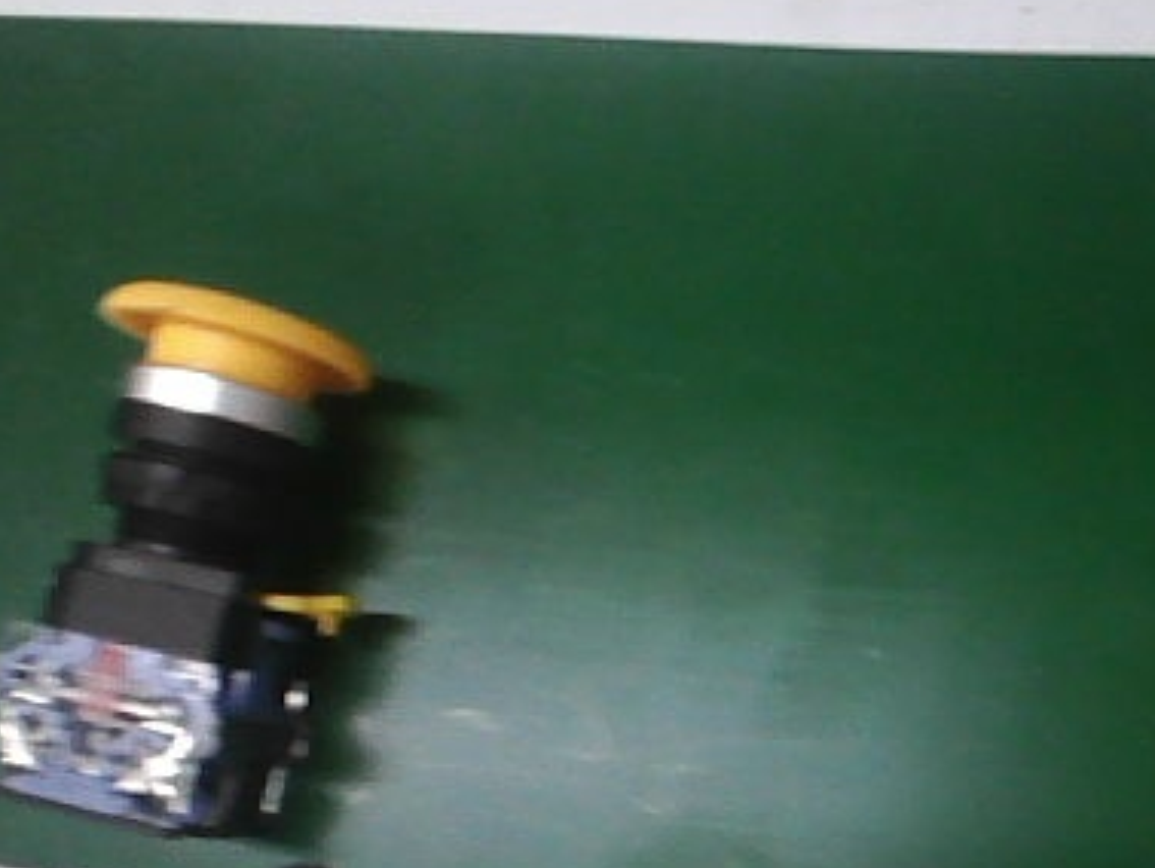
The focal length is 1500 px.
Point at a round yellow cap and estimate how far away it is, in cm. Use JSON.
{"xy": [227, 334], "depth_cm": 22.4}
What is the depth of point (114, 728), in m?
0.219
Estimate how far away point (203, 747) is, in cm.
21.8
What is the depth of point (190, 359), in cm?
22.4
